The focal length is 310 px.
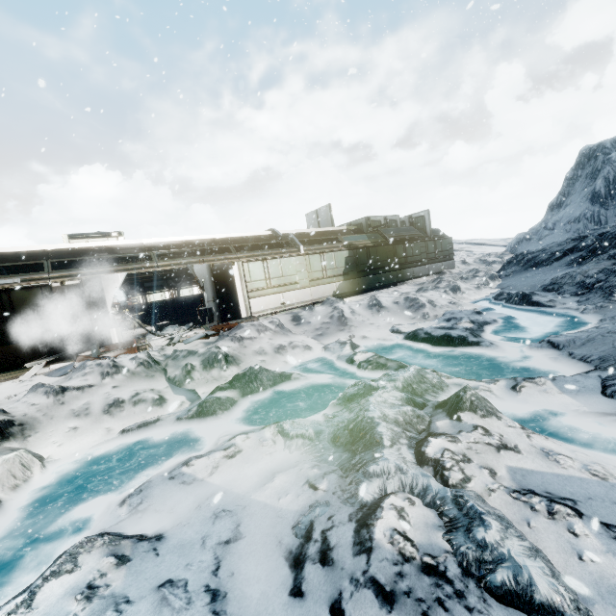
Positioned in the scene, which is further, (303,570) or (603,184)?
(603,184)

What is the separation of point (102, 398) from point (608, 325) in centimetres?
1225

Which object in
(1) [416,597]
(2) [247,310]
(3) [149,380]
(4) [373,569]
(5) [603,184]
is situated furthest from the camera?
(5) [603,184]

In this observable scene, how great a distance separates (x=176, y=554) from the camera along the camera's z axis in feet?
10.6

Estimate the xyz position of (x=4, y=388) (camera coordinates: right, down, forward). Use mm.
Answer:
(-8781, 2324, 8906)

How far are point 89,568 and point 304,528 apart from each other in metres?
2.12

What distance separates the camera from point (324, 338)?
1186 centimetres

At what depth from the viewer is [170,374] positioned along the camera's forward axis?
8.87 m

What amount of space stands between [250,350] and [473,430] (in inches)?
289

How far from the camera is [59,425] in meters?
6.66

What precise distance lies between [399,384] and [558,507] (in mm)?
3107

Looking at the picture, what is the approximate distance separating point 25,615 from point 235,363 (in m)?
6.90

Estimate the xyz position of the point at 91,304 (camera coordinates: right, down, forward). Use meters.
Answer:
(-7.84, -0.12, 11.18)

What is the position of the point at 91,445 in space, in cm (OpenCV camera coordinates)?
(-443, 281, 631)

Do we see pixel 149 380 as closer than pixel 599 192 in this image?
Yes

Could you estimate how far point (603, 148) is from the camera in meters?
30.7

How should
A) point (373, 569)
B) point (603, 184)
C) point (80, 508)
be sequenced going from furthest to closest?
1. point (603, 184)
2. point (80, 508)
3. point (373, 569)

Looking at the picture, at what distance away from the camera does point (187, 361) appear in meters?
9.42

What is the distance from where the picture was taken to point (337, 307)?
1374 centimetres

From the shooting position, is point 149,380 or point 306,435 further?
point 149,380

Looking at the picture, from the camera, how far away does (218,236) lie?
56.3 ft

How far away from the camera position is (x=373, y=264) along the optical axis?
19.6 meters

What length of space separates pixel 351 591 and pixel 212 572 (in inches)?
54.9
